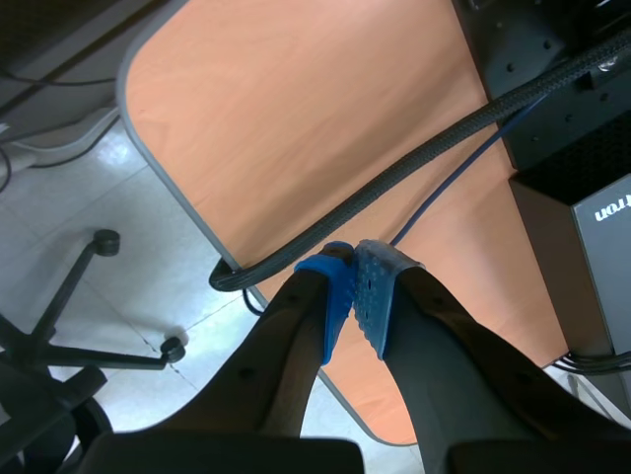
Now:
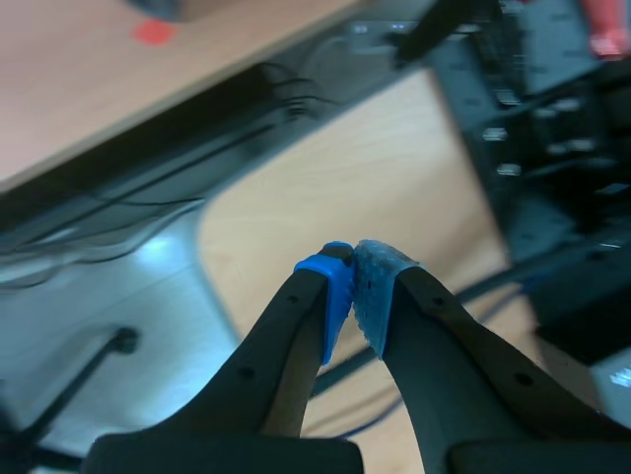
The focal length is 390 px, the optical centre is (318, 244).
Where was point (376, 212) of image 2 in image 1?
[333, 52]
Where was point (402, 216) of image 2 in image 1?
[365, 55]
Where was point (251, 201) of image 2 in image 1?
[182, 52]
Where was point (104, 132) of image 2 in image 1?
out of view
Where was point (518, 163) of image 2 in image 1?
out of view
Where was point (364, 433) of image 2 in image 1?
hidden
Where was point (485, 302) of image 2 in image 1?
[462, 150]
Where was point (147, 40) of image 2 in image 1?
out of view
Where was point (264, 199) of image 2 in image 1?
[197, 48]
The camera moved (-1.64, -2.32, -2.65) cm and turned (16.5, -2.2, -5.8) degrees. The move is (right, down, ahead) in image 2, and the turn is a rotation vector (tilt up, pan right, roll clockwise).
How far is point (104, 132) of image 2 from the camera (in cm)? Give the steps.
Same point in image 1: out of view, so can't triangulate
Estimated depth ≈ 31.0 cm
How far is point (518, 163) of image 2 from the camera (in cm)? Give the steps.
Same point in image 1: out of view, so can't triangulate
Estimated depth ≈ 30.3 cm
